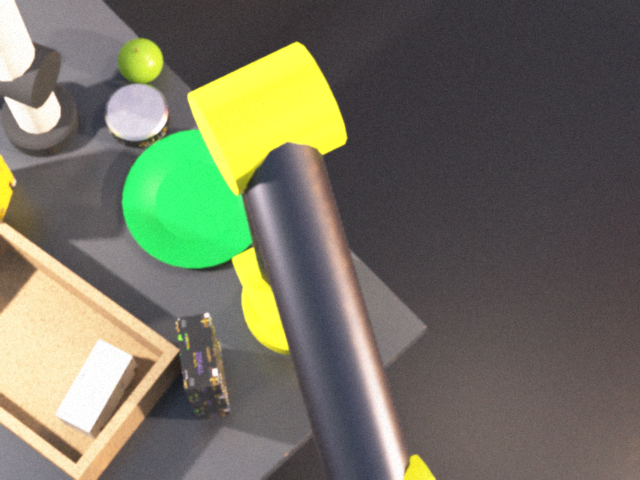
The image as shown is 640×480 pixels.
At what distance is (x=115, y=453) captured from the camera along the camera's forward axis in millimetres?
1878

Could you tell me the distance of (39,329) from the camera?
6.348 feet

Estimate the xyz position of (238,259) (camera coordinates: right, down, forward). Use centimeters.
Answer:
(-9.8, 2.4, 179.8)

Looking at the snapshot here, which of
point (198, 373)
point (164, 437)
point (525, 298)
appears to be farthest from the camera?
point (525, 298)

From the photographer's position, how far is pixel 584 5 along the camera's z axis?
10.158 feet

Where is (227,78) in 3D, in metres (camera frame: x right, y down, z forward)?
(-0.087, -0.151, 1.397)

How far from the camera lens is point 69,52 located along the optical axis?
206.7cm

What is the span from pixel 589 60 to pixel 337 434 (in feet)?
6.119

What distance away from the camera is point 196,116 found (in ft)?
4.692

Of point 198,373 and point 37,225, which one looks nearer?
point 198,373

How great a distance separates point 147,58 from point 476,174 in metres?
1.123

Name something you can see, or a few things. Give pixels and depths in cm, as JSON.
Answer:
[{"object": "box", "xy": [97, 390], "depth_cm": 185.0}]

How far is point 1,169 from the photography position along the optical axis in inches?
76.16

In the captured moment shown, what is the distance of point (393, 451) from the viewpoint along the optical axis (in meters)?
1.357

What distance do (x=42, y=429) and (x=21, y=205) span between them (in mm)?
308

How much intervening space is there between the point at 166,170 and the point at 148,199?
0.157 feet

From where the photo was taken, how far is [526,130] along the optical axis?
3.008m
